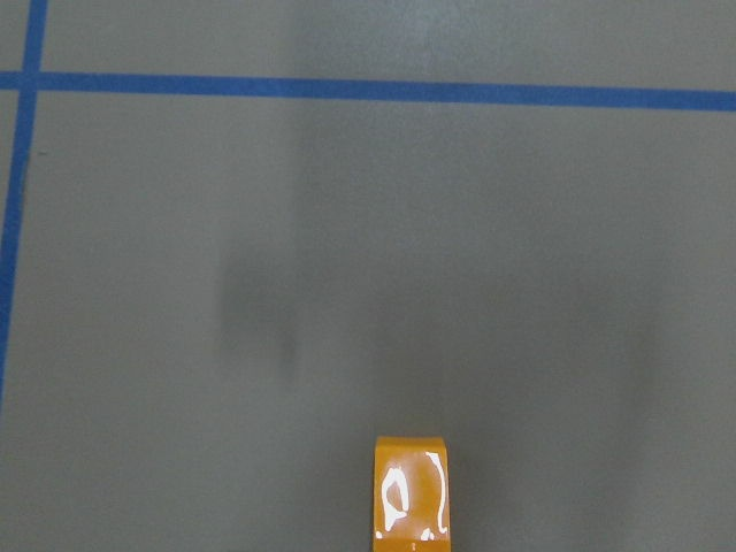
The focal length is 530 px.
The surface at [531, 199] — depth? 254 mm or so.
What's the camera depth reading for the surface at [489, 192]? Around 256 mm.
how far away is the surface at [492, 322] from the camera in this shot That's 252 mm.
